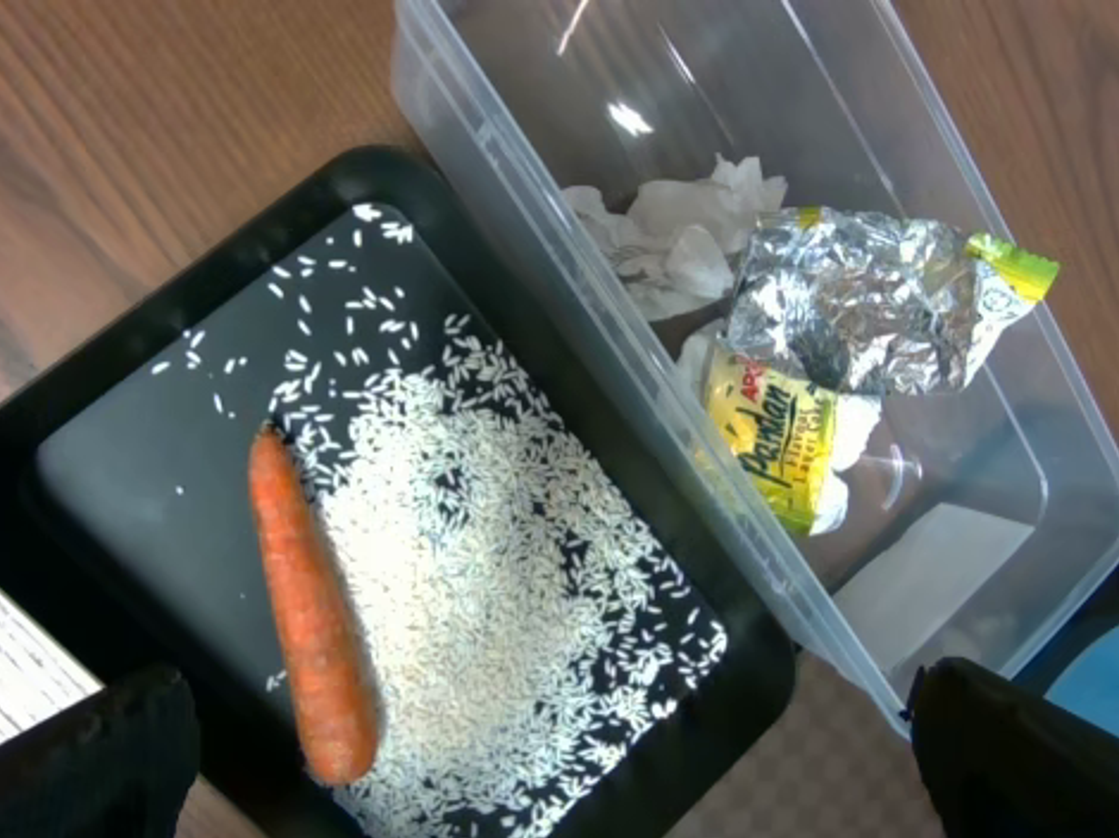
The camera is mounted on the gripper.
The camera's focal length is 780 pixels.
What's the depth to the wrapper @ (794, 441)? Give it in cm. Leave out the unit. 30.9
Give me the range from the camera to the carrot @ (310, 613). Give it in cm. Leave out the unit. 27.2
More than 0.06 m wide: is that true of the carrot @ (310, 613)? no
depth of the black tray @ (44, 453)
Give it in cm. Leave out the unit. 26.5
